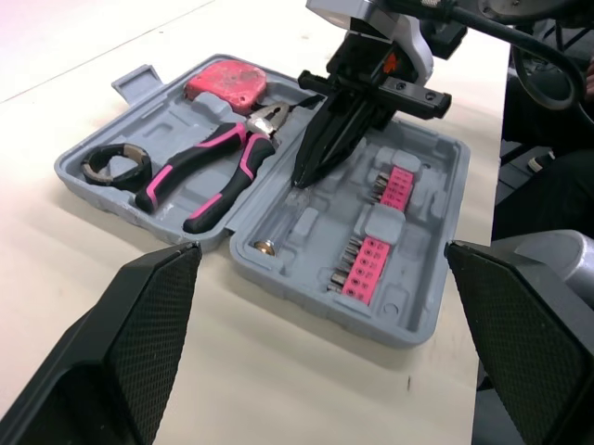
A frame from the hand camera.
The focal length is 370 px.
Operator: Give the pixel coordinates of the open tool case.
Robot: column 306, row 297
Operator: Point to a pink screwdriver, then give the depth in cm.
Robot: not in the image
